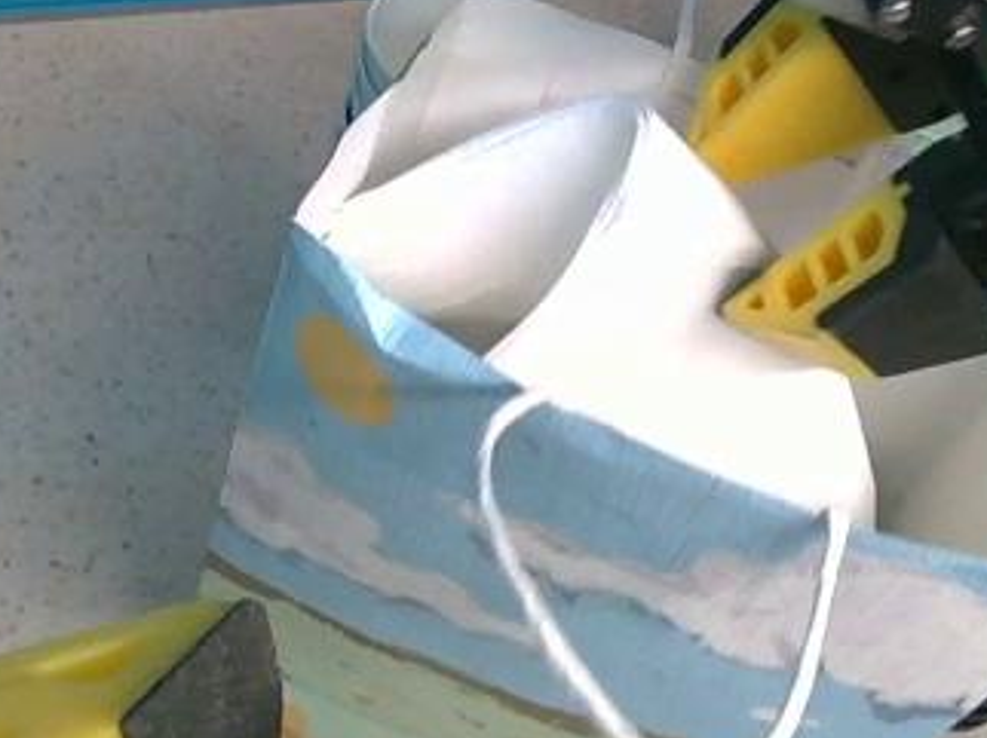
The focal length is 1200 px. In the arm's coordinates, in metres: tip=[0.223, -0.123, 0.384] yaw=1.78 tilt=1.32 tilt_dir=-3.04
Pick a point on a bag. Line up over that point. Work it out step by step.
Bag: pixel (547, 620)
Going straight down, the gripper lands: below the picture
Gap right in the picture ~ 0.039 m
Gap up in the picture ~ 0.104 m
Picture right, in the arm's axes = (cos(yaw), sin(yaw)) = (cos(1.78), sin(1.78)) = (-0.208, 0.978)
Picture up, in the arm's axes = (-sin(yaw), cos(yaw)) = (-0.978, -0.208)
Move = gap right * picture right + gap up * picture up = 0.039 * (-0.208, 0.978) + 0.104 * (-0.978, -0.208) = (-0.110, 0.017) m
New position = tip + move = (0.223, -0.123) + (-0.110, 0.017) = (0.113, -0.106) m
Distance to move = sqrt((-0.110)**2 + 0.017**2) = 0.111 m
Lined up already (within 0.02 m)? 0.111 >= 0.02, so no
